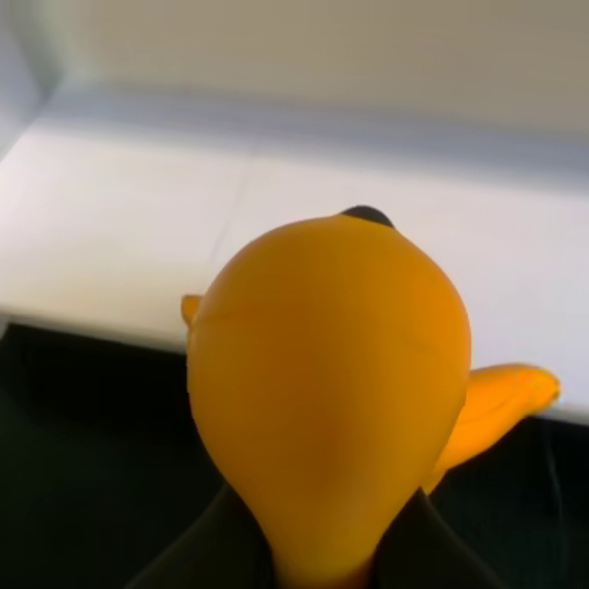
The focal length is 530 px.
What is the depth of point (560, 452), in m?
0.32
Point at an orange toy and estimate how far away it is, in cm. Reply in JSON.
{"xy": [342, 403], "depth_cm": 7.1}
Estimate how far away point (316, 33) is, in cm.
31.7
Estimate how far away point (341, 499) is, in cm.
6.8
